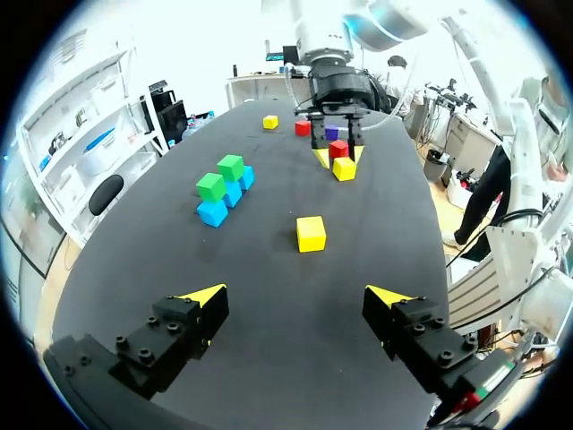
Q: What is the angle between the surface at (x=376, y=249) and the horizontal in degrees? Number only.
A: 0
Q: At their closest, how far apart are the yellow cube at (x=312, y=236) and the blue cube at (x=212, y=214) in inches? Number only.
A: 4.2
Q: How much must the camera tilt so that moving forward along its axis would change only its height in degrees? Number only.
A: 42
